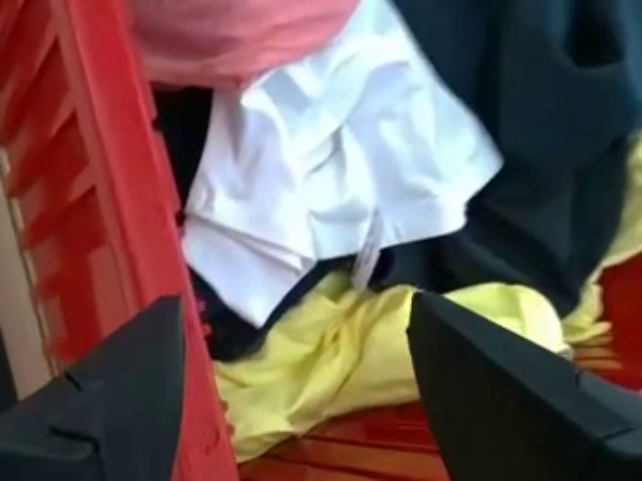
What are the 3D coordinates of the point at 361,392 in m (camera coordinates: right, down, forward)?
(0.026, 0.104, 0.415)

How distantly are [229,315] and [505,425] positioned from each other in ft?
0.93

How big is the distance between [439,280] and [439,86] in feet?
0.44

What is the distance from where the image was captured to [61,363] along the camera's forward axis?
32.2 cm

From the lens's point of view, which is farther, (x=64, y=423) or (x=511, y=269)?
(x=511, y=269)

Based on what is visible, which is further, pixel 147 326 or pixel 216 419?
pixel 216 419

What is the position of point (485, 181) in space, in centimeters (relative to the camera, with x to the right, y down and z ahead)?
(10.8, -3.9, 41.3)

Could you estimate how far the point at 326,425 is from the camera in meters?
0.41

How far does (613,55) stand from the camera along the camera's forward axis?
0.37m

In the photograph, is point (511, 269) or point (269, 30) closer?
point (269, 30)

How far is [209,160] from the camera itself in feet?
1.08

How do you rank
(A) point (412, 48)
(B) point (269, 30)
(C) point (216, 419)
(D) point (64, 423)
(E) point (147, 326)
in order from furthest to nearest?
(A) point (412, 48) → (B) point (269, 30) → (C) point (216, 419) → (E) point (147, 326) → (D) point (64, 423)

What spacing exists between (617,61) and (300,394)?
0.28 meters

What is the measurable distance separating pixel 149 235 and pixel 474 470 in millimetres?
120

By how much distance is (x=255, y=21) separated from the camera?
1.006 ft

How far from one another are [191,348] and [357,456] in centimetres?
19.4

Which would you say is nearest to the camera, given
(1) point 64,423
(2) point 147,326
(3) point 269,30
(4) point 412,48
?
(1) point 64,423

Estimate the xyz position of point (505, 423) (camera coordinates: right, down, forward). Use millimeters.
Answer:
(23, 23, 80)

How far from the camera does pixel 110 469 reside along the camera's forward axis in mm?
62

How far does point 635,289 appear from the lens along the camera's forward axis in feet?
1.59

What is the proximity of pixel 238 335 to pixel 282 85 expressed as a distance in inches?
5.95

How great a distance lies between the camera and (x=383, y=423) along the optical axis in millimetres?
387

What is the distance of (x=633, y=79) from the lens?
0.36 meters
